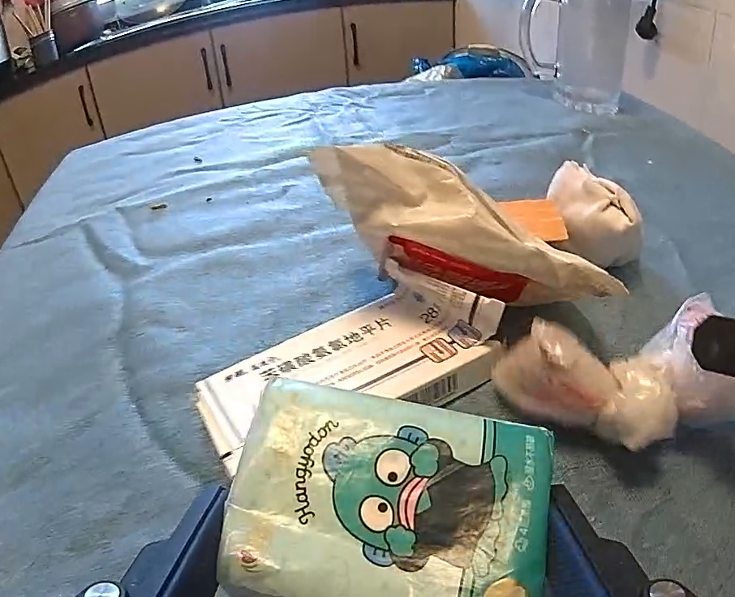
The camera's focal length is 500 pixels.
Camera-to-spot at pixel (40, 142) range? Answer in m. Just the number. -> 1.211
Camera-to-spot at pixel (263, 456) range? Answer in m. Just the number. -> 0.107
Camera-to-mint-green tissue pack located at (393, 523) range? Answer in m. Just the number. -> 0.097
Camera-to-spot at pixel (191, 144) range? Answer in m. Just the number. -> 0.437
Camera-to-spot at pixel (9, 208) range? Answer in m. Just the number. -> 1.221
